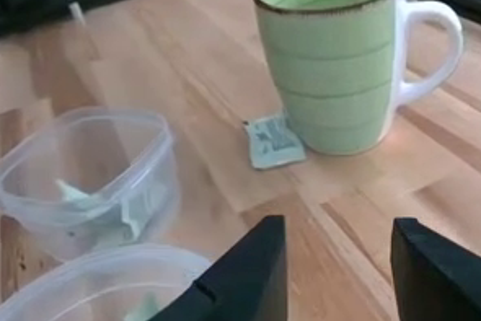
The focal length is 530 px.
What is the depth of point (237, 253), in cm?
8.7
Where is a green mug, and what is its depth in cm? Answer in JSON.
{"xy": [336, 12], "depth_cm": 26.9}
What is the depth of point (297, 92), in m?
0.308
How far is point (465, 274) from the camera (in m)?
0.078
